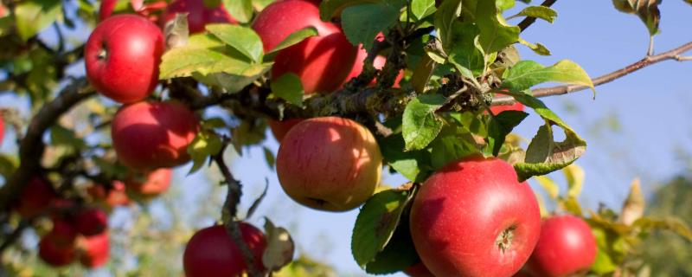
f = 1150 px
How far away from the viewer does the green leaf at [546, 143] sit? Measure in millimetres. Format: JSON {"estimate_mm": 724}
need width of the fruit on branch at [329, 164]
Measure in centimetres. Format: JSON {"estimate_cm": 7.2}
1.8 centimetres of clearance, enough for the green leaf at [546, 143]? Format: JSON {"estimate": false}
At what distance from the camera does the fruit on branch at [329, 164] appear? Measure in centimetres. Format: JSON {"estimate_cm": 77.6}
